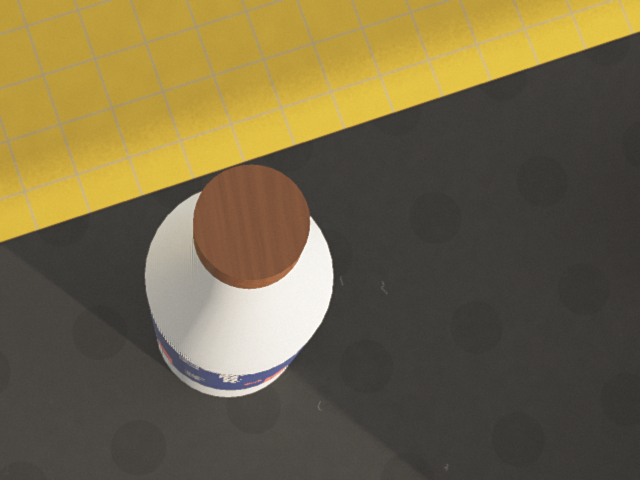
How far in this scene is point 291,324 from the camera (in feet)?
1.42

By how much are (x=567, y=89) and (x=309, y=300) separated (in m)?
0.23

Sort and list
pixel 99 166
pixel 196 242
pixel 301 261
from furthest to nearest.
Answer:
1. pixel 99 166
2. pixel 301 261
3. pixel 196 242

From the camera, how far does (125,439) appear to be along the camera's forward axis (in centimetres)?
57.7

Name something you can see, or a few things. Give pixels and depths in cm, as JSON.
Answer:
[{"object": "bottle", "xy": [237, 281], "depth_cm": 36.5}]

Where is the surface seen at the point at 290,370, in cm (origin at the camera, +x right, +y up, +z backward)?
(-1.2, -5.4, -58.8)

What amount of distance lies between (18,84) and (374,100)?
383 mm

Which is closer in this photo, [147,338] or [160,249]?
[160,249]

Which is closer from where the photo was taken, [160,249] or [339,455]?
[160,249]

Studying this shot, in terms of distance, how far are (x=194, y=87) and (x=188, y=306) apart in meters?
1.13

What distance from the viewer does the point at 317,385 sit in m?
0.59

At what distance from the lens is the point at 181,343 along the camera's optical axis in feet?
1.46

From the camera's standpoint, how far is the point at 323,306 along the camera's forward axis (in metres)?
0.45

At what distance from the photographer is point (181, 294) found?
1.393 ft

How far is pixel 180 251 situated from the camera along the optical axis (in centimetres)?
42.1

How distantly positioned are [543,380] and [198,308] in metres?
0.22

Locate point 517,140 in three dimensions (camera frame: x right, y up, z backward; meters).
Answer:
(0.085, 0.043, -0.614)

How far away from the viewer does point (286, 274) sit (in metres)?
0.38
